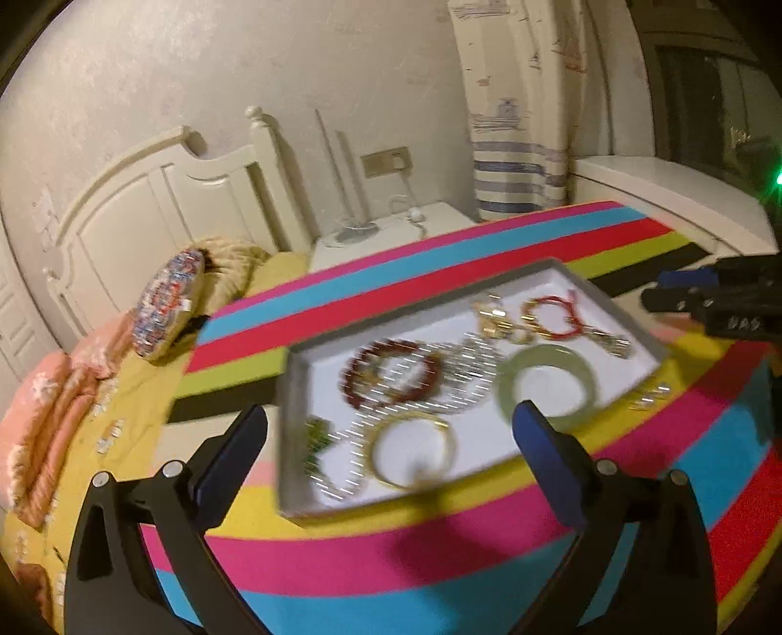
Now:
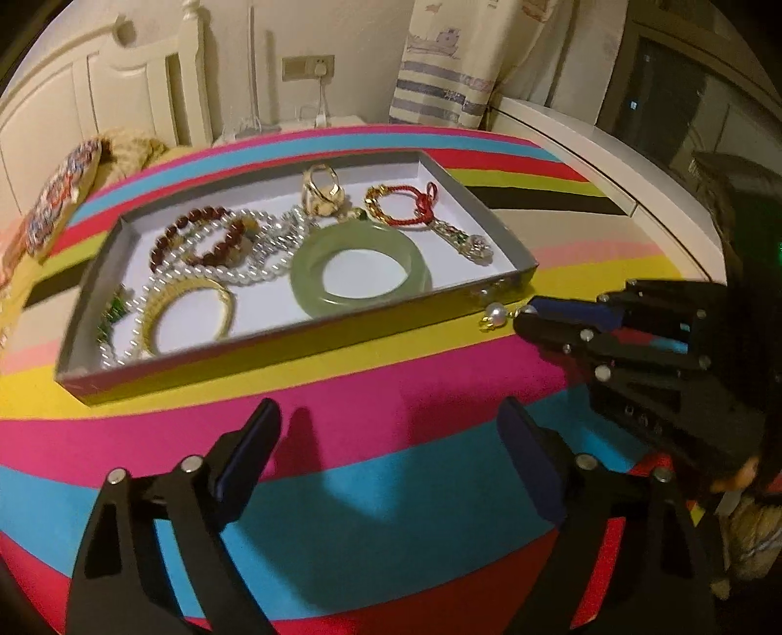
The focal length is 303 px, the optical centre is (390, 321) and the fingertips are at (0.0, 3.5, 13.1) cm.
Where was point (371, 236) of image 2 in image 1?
[546, 355]
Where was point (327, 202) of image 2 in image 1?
[501, 328]
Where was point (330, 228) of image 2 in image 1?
[514, 354]
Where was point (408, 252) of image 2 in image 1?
[579, 366]
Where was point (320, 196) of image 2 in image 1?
[496, 325]
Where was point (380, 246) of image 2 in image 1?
[553, 362]
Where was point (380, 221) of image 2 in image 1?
[544, 336]
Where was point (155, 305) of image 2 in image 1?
[370, 437]
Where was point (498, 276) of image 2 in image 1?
[646, 373]
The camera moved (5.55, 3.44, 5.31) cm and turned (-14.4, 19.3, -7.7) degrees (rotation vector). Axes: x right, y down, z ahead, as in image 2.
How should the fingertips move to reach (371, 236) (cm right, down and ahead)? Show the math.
In image 1: (546, 355)
Lens distortion: too large to triangulate
Depth ≈ 18.8 cm
Right of the camera = (x - centre x) · depth / focal length = (371 - 390) · 18.8 / 303 = -1.2 cm
Down from the camera = (y - centre y) · depth / focal length = (236 - 321) · 18.8 / 303 = -5.3 cm
From the fingertips = (right, down, depth) - fingertips = (-1.2, -5.3, 18.8) - (0.0, 3.5, 13.1) = (-1.2, -8.8, 5.7) cm
Between the fingers? no
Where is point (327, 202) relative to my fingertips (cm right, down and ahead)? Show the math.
In image 1: (501, 328)
Lens distortion: too large to triangulate
Depth ≈ 21.0 cm
Right of the camera ≈ -4.7 cm
Down from the camera ≈ -8.9 cm
From the fingertips = (right, down, depth) - fingertips = (-4.7, -8.9, 21.0) - (0.0, 3.5, 13.1) = (-4.7, -12.4, 7.9) cm
Between the fingers? no
